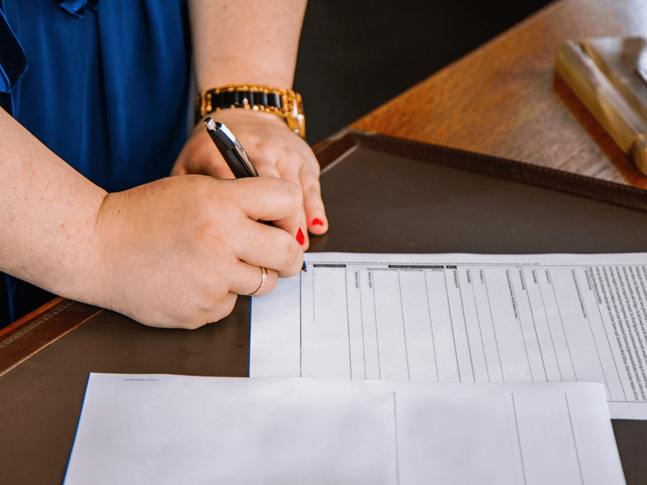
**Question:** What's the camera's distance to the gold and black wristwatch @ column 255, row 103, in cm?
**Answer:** Around 52.2 centimeters

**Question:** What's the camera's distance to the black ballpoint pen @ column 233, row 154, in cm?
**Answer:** Around 41.2 centimeters

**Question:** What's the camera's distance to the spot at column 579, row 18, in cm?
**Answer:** Around 68.2 centimeters

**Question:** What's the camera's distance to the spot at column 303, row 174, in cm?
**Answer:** Around 48.5 centimeters

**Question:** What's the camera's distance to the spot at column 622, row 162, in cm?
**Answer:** Around 53.2 centimeters

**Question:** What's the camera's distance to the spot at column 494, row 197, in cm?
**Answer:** Around 49.4 centimeters

